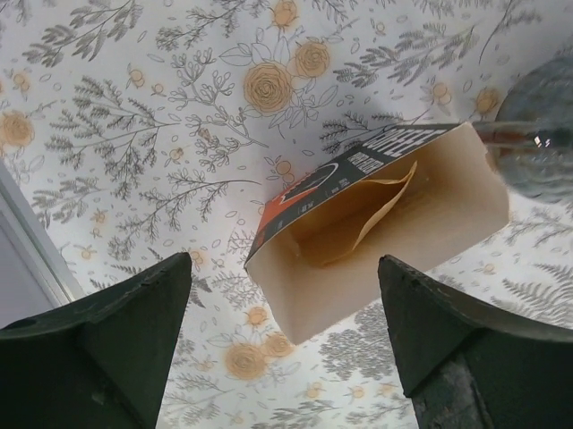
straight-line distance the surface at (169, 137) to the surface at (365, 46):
17.5 centimetres
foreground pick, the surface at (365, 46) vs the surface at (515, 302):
The surface at (365, 46)
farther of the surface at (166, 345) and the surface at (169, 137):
The surface at (169, 137)
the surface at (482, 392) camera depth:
7.1 centimetres
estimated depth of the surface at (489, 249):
31.0 centimetres
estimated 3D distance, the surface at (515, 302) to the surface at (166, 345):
32.7 centimetres
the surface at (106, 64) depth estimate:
28.1 centimetres
